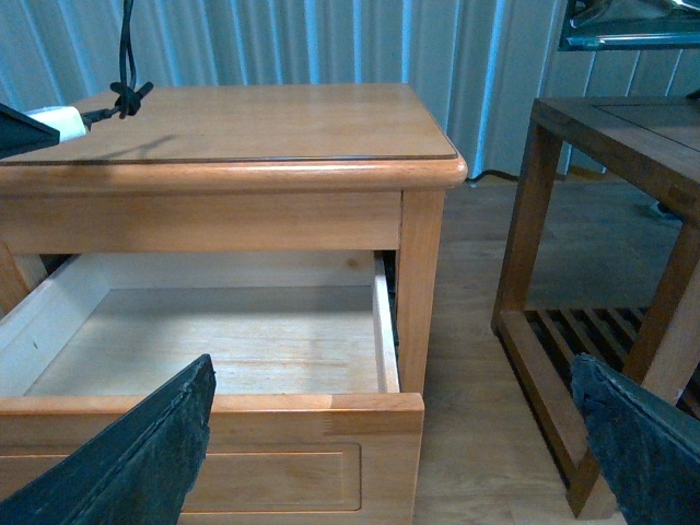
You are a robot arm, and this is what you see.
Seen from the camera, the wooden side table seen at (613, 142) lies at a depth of 499 mm.
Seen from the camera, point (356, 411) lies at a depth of 258 mm.
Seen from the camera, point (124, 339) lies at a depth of 476 mm.
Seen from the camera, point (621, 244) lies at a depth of 1277 mm.
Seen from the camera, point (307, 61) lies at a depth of 1297 mm.
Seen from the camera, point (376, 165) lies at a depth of 363 mm.
